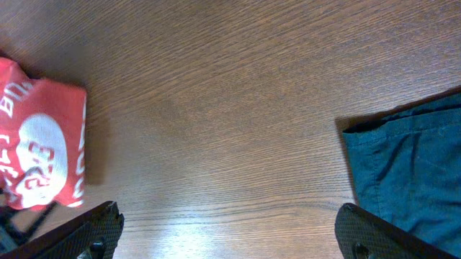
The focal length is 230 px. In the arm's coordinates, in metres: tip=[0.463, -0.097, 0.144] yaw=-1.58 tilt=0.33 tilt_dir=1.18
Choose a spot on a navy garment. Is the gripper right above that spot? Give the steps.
Navy garment: at (404, 146)
Going straight down, the gripper lands at: (275, 120)
Gap right in the image ≈ 0.110 m
Gap up in the image ≈ -0.011 m
Image right, in the arm's axes = (cos(yaw), sin(yaw)) = (cos(-1.58), sin(-1.58)) = (-0.009, -1.000)
Image up, in the arm's axes = (-sin(yaw), cos(yaw)) = (1.000, -0.009)
Move = gap right × image right + gap up × image up = 0.110 × (-0.009, -1.000) + (-0.011) × (1.000, -0.009) = (-0.012, -0.110) m
New position = tip + move = (0.463, -0.097) + (-0.012, -0.110) = (0.451, -0.207) m
Distance to move = √((-0.012)² + (-0.110)²) = 0.111 m
Lined up (within 0.02 m)? 0.111 ≥ 0.02, so no
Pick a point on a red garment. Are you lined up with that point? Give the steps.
Red garment: at (42, 103)
Going straight down, the gripper lands at: (275, 120)
Gap right in the image ≈ -0.274 m
Gap up in the image ≈ 0.006 m
Image right, in the arm's axes = (cos(yaw), sin(yaw)) = (cos(-1.58), sin(-1.58)) = (-0.009, -1.000)
Image up, in the arm's axes = (-sin(yaw), cos(yaw)) = (1.000, -0.009)
Move = gap right × image right + gap up × image up = -0.274 × (-0.009, -1.000) + 0.006 × (1.000, -0.009) = (0.008, 0.274) m
New position = tip + move = (0.463, -0.097) + (0.008, 0.274) = (0.471, 0.177) m
Distance to move = √(0.008² + 0.274²) = 0.274 m
Lined up (within 0.02 m)? 0.274 ≥ 0.02, so no
